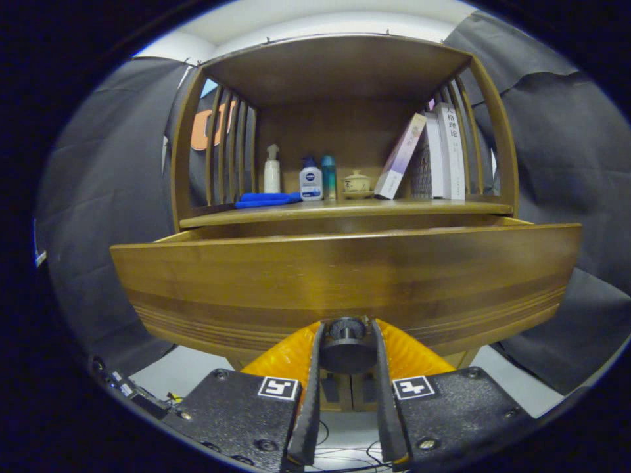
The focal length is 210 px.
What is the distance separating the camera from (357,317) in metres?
0.137

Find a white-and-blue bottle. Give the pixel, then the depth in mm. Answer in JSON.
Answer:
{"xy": [310, 181], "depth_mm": 546}

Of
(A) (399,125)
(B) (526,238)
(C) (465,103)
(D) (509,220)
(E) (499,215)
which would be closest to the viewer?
(B) (526,238)

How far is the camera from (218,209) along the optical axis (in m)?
0.412

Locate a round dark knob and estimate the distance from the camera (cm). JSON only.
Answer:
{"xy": [347, 345], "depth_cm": 9.9}

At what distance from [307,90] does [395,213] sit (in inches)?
19.43

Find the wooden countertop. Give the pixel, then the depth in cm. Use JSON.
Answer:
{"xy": [345, 209], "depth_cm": 25.3}

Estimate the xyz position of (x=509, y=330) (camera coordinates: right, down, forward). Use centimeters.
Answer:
(19.3, 11.4, 12.3)

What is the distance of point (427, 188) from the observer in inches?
16.63

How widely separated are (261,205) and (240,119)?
0.990 feet

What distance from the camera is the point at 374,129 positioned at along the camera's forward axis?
52.5 cm

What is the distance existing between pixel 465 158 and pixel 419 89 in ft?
0.942

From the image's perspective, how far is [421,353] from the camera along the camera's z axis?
0.081m

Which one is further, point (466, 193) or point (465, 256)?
point (466, 193)

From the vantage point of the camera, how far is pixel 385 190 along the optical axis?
0.403 m

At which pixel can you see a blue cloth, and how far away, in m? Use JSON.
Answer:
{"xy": [268, 200], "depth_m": 0.477}

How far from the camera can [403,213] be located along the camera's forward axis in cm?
24.3

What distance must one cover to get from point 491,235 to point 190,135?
43.3 centimetres

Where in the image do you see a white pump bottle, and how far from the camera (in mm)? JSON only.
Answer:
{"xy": [272, 171], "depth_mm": 552}

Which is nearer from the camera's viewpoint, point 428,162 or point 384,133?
point 428,162

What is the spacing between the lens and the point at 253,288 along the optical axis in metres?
0.142

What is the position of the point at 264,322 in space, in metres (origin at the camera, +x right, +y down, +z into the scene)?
(-0.042, 0.076, 0.149)

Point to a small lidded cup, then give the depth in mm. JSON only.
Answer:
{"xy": [355, 183], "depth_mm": 499}
